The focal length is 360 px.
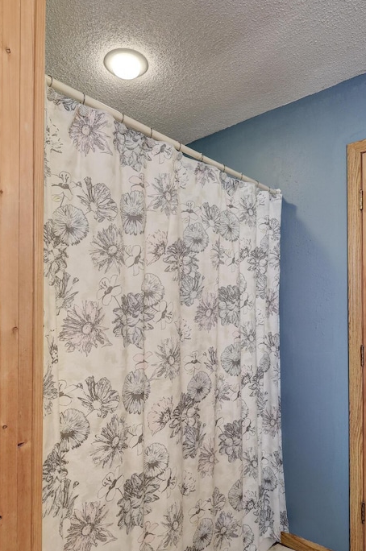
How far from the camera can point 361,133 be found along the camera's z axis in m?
1.78

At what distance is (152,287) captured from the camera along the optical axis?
131cm

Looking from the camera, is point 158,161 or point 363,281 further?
point 363,281

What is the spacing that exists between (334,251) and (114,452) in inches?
54.3

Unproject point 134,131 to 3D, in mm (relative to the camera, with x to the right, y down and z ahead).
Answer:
(-176, -506, 1327)

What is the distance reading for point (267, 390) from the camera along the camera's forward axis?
6.12 feet

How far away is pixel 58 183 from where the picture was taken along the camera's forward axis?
106cm

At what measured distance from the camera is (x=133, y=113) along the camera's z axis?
2.10 meters

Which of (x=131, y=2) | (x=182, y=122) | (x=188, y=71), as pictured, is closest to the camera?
(x=131, y=2)

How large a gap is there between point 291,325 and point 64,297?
4.32 feet

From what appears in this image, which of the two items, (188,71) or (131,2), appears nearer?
(131,2)

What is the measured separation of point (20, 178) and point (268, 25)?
122 cm

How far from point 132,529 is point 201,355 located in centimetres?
68

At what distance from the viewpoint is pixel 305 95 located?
1948 mm

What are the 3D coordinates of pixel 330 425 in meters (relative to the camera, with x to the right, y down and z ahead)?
(0.73, 0.75, 1.79)

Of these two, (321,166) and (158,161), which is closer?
(158,161)

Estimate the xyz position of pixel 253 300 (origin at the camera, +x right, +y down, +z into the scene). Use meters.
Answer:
(0.34, 0.13, 1.80)

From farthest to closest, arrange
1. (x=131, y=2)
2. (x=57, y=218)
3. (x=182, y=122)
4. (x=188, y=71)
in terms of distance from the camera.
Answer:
(x=182, y=122)
(x=188, y=71)
(x=131, y=2)
(x=57, y=218)

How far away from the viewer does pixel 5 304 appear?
67cm

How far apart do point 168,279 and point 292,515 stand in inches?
59.2

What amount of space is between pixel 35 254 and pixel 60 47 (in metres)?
1.22

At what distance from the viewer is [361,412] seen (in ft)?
5.57

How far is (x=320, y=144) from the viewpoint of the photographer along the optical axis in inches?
75.2
